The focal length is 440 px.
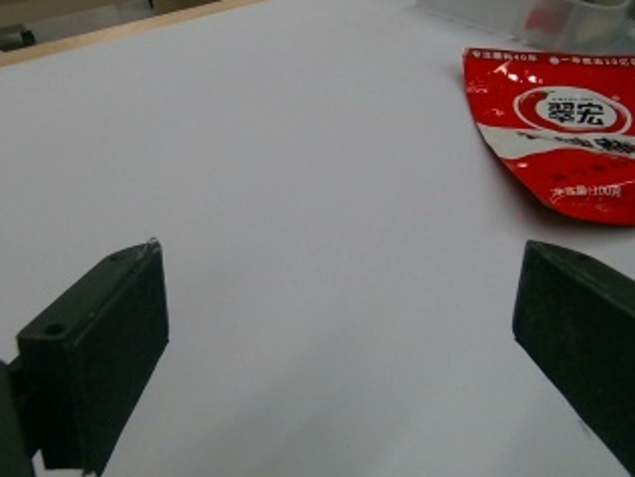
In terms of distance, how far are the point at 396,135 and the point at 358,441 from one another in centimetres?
21.7

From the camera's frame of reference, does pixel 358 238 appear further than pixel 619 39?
No

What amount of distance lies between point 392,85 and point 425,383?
26.9cm

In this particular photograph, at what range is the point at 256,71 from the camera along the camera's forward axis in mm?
381

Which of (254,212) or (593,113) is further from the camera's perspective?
(593,113)

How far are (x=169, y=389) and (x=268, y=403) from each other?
0.132 feet

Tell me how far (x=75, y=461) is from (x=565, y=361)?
8.9 cm

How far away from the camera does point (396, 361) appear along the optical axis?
188 millimetres

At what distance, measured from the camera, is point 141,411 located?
0.17 m

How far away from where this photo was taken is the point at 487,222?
0.837 feet

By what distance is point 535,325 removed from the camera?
9.6 cm

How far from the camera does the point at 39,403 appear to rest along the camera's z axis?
0.06 m

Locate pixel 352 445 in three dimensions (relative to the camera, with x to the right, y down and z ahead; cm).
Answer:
(1.3, 7.7, 16.2)

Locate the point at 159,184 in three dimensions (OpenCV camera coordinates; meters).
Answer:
(-0.097, -0.033, 0.263)

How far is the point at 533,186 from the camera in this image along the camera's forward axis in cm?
25.5

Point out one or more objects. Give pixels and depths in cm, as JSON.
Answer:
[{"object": "red sachet", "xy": [593, 129], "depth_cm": 33.7}]

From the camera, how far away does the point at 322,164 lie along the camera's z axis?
0.941 ft

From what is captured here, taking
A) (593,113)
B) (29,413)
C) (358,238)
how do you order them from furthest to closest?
(593,113), (358,238), (29,413)
